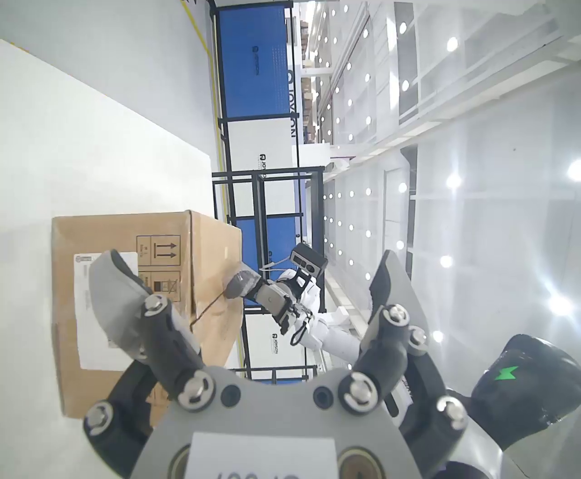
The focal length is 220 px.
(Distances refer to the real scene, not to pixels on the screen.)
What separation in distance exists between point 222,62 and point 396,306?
3.783 metres

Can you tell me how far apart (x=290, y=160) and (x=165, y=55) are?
1846mm

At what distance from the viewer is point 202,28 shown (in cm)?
237.1

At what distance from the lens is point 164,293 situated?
23.5 centimetres

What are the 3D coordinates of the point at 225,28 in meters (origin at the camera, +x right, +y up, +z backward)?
(-0.702, 2.884, -2.749)

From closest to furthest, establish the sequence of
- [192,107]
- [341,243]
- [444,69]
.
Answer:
1. [192,107]
2. [444,69]
3. [341,243]

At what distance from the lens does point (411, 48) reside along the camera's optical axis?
419.0 cm

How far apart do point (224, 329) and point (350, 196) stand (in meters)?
7.404

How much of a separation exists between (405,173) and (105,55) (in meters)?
5.864

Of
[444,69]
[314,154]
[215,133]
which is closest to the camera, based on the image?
[215,133]

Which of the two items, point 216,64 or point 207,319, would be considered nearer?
point 207,319

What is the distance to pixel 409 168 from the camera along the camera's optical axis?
516.4cm

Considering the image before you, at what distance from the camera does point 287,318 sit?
40.5 cm

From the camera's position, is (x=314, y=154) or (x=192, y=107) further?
(x=314, y=154)

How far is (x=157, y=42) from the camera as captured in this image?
5.048ft

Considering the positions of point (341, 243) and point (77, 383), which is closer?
point (77, 383)

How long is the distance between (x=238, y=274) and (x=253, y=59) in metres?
3.506

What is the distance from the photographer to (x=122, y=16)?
1.159m

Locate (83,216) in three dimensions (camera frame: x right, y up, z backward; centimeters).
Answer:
(-21.9, 3.1, -23.5)

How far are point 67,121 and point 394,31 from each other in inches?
260.01

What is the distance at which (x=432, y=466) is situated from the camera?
4.9 centimetres

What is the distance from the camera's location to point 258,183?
1194 mm

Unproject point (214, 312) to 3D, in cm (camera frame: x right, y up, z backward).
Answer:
(-9.1, -10.0, -31.2)
